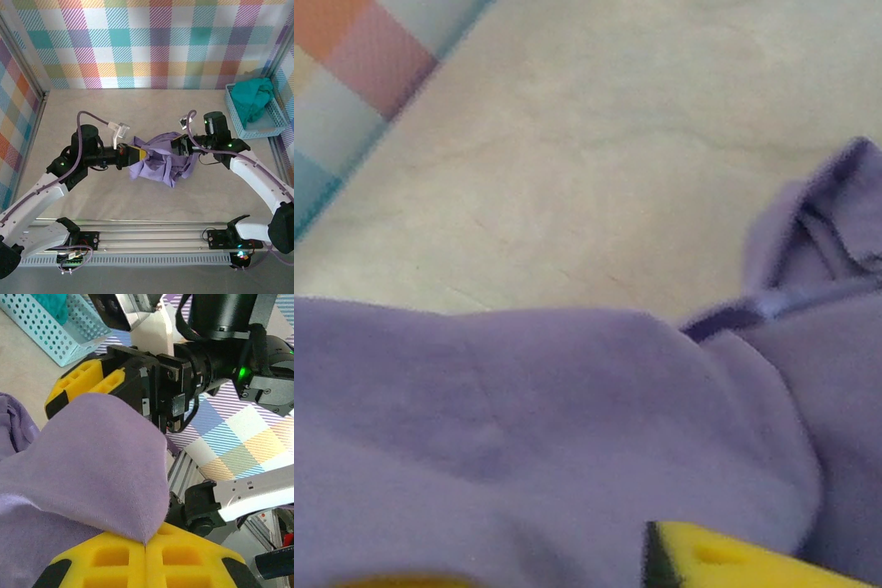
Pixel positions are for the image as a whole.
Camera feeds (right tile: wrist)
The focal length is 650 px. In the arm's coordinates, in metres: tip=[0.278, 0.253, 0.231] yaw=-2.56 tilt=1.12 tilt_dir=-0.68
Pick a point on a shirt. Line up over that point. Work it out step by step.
Shirt: pixel (371, 409)
Going straight down, the gripper lands at: (571, 557)
Offset right in the image ~ -0.031 m
Offset up in the image ~ 0.025 m
Image right, in the arm's axes = (cos(yaw), sin(yaw)) = (cos(-2.56), sin(-2.56)) = (-0.836, -0.549)
Image up, in the arm's axes = (-sin(yaw), cos(yaw)) = (0.549, -0.836)
Move = offset right * image right + offset up * image up = -0.031 * (-0.836, -0.549) + 0.025 * (0.549, -0.836) = (0.040, -0.004) m
Target = tip + move = (0.278, 0.253) + (0.040, -0.004) = (0.318, 0.249) m
Distance to move = sqrt(0.040**2 + (-0.004)**2) = 0.040 m
Already lined up (within 0.02 m)? 0.040 >= 0.02, so no
